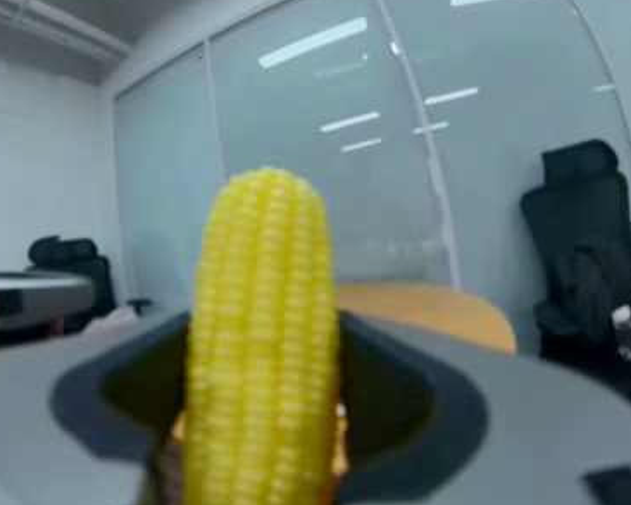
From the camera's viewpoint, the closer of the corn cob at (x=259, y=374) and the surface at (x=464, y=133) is the corn cob at (x=259, y=374).
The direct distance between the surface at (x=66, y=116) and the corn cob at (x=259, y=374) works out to 2.57 m.
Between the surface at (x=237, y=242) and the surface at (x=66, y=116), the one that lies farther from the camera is the surface at (x=66, y=116).
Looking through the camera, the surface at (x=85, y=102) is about 1.45 m away.
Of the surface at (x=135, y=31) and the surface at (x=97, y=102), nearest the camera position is the surface at (x=135, y=31).
